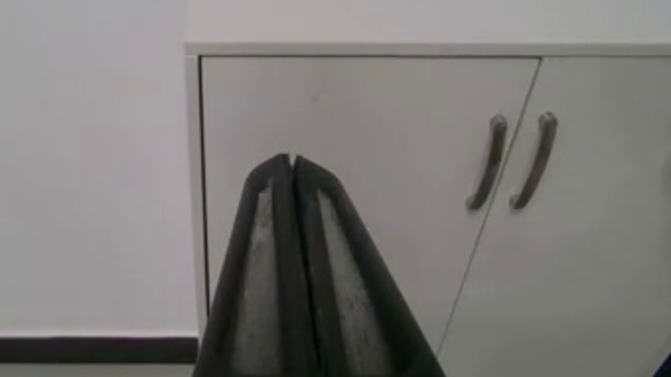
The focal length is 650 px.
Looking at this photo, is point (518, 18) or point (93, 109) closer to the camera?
point (518, 18)

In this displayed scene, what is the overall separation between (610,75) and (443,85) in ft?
0.403

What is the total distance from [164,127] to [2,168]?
227 millimetres

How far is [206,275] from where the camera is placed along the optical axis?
0.561 metres

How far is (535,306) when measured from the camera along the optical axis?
676 millimetres

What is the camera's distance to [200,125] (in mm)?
470

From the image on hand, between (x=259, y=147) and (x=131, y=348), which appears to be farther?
(x=131, y=348)

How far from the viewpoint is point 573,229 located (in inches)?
23.97

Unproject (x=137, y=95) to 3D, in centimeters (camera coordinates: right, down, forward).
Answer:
(-24.1, -11.2, 76.3)

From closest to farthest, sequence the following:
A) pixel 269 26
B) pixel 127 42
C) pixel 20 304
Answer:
1. pixel 269 26
2. pixel 127 42
3. pixel 20 304

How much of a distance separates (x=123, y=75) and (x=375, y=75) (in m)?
0.391

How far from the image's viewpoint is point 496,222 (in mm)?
592

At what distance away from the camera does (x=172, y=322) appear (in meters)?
1.039

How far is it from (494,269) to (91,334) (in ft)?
2.296

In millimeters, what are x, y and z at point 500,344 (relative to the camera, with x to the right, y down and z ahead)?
(169, 165, 711)

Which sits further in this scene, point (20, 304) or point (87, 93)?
point (20, 304)

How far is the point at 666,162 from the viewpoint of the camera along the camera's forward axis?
0.572 meters

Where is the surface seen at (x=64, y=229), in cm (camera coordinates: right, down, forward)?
(-38.8, 5.9, 88.0)

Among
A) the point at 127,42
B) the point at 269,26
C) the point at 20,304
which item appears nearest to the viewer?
the point at 269,26

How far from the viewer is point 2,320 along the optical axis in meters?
0.985

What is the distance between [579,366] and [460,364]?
5.22 inches

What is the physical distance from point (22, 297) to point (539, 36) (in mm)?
834

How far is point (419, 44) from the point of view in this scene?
463mm
